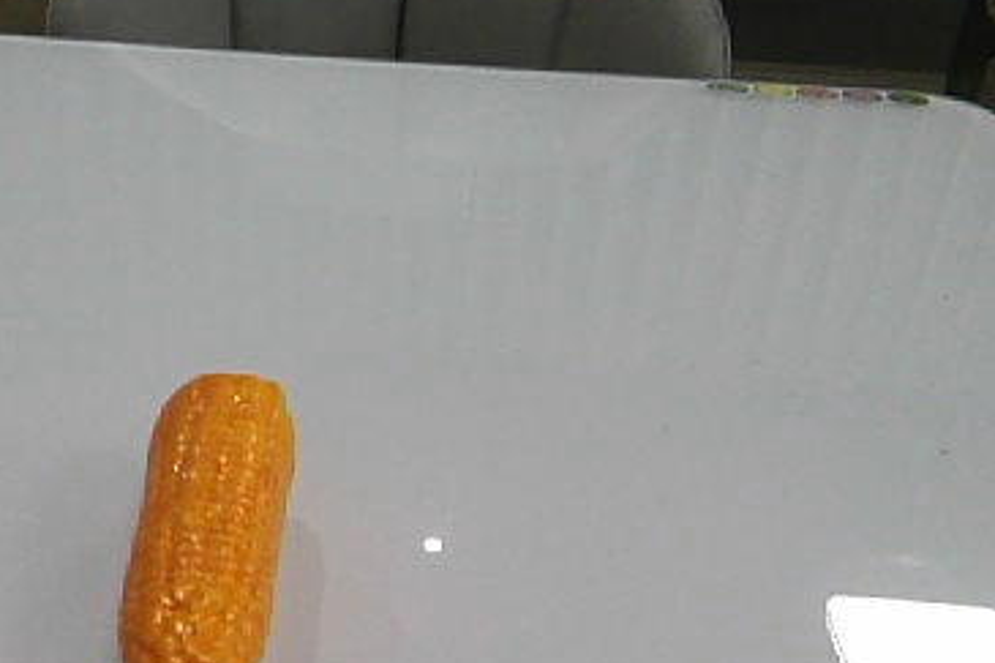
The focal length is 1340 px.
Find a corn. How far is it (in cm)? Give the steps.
Pixel: (222, 457)
Edge pixels: (134, 538), (277, 560)
Size in the image = sqrt((277 - 134)^2 + (560 - 538)^2) = 145 px
Real size: about 3.8 cm
Depth = focal length * real size / size in the image = 1340 * 3.8 / 145 = 35.1 cm
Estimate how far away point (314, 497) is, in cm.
43.8
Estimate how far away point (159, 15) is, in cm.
96.9
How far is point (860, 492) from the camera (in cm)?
45.7
